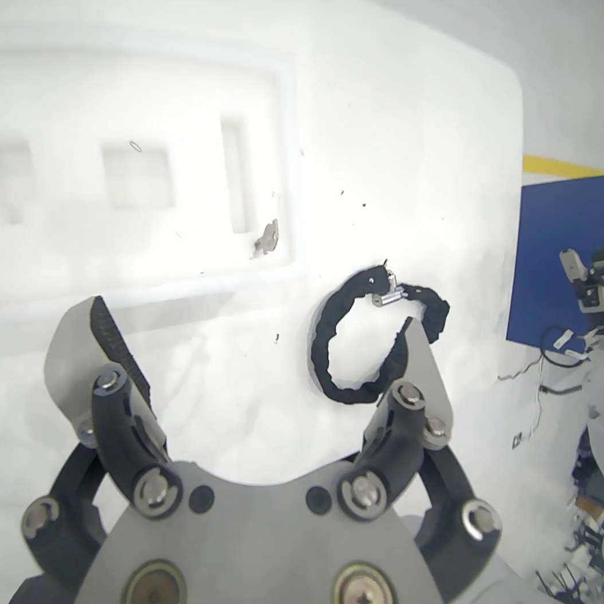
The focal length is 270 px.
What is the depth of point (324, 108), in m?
0.297
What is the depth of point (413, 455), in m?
0.070
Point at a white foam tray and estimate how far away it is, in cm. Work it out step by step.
Pixel: (128, 166)
Edges: (97, 28), (110, 305)
Span in pixels = √((110 - 97)² + (305 - 28)²) = 277 px
Real span ≈ 22.7 cm
Distance = focal length × real span / span in pixels = 270 × 22.7 / 277 = 22.1 cm
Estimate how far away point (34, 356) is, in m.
0.227
